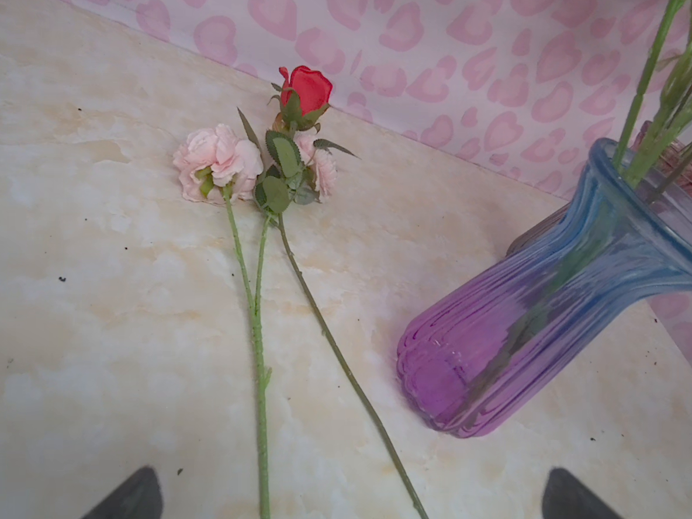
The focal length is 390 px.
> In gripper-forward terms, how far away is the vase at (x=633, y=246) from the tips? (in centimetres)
roughly 11.6 centimetres
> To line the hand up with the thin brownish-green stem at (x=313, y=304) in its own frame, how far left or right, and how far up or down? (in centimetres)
left: 2.6 centimetres; down: 9.6 centimetres
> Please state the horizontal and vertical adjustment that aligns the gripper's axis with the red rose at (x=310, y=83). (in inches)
left: 1.3 inches; up: 2.5 inches
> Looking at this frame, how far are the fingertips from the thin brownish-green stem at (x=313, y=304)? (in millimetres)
roughly 256 millimetres
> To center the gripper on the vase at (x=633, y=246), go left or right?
right
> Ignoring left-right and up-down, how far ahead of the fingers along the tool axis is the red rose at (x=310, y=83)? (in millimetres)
roughly 376 millimetres
